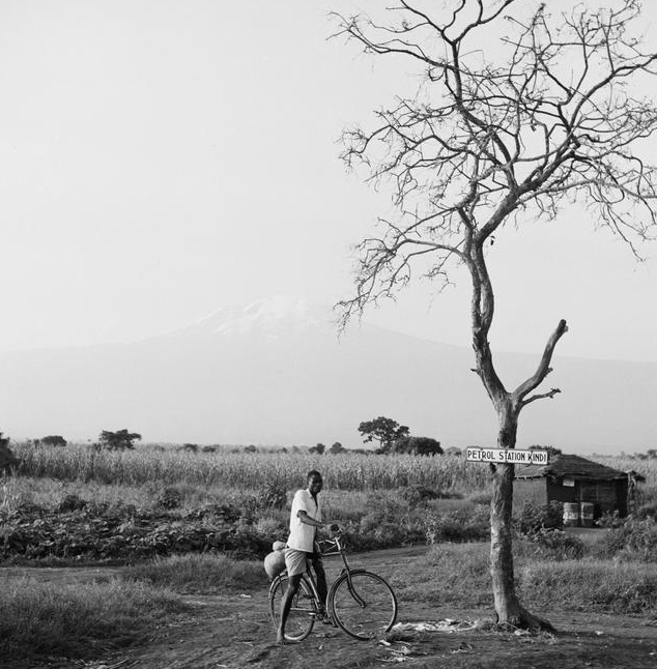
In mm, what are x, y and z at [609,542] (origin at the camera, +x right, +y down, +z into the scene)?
(5634, 4161, 19210)

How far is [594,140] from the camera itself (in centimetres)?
1216

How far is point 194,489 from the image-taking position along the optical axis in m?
31.4

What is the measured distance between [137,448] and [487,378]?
1823 inches

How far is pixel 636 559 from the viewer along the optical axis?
1791 centimetres

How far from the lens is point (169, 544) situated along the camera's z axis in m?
19.7

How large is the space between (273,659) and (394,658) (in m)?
1.28

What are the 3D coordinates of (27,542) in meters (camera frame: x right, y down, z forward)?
(-5.98, 4.13, 19.44)

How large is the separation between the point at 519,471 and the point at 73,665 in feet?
64.2

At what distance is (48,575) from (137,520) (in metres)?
5.65

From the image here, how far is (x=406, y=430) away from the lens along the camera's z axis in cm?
6385

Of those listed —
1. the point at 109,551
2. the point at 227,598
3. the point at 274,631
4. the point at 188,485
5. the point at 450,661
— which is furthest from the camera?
the point at 188,485

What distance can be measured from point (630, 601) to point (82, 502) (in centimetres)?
1507

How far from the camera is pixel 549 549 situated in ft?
60.5

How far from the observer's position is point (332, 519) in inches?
934

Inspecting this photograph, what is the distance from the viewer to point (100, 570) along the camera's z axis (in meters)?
17.6

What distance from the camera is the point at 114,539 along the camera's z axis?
19.7 metres

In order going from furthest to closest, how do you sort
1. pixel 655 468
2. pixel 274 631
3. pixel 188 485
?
pixel 655 468
pixel 188 485
pixel 274 631

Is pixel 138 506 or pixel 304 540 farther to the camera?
pixel 138 506

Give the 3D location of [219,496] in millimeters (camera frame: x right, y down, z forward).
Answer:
(-3362, 4995, 29928)

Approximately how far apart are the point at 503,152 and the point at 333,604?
19.6 ft

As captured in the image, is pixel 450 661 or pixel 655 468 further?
pixel 655 468
